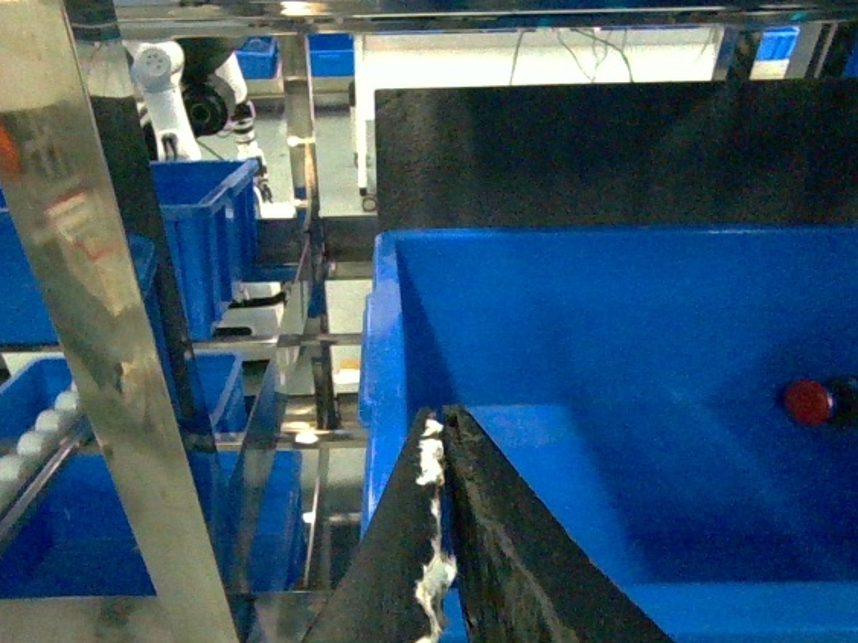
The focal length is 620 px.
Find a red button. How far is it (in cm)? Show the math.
Location: (808, 403)
Endpoints: (808, 380), (808, 424)
Span in pixels = 424 - 380 = 44 px
Real span ≈ 3.7 cm
Distance from the camera = focal length · real span / span in pixels = 620 · 3.7 / 44 = 52.1 cm
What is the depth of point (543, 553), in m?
0.07
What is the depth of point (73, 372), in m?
0.23
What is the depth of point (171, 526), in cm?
28.8
